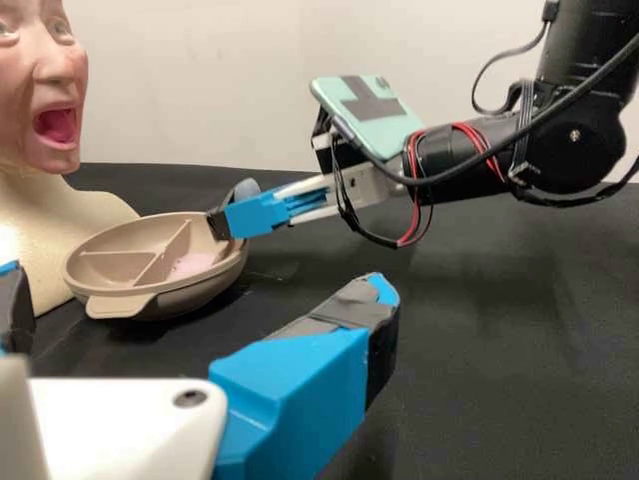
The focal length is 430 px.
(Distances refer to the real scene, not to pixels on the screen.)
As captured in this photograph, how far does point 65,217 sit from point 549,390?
0.490m

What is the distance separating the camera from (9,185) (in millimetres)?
438

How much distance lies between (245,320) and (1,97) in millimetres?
268

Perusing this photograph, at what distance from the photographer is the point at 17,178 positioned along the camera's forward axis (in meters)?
0.443

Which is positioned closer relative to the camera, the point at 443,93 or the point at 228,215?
the point at 228,215

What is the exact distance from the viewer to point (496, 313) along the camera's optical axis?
39.1cm

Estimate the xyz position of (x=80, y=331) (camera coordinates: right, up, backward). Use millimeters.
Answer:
(-221, -84, -408)

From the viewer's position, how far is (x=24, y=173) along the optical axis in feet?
1.357

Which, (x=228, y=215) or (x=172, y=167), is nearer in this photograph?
(x=228, y=215)

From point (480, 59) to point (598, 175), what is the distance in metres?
0.390

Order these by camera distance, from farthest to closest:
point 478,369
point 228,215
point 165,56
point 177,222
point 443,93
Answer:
1. point 165,56
2. point 443,93
3. point 177,222
4. point 228,215
5. point 478,369

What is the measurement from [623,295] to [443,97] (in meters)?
0.369

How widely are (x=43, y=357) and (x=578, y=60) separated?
1.513ft

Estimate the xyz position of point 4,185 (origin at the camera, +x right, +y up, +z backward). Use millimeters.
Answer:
(-311, 54, -435)

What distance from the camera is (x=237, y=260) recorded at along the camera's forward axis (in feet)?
1.364

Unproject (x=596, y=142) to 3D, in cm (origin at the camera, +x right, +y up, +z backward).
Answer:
(17.2, 6.1, -27.4)

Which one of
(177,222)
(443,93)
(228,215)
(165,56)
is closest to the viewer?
(228,215)

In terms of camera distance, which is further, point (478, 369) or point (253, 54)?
point (253, 54)

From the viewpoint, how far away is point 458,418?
300mm

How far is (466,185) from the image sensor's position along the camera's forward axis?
319 millimetres

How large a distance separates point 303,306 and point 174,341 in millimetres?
120

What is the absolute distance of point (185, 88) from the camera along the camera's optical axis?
2.479ft

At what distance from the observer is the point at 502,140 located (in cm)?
28.4
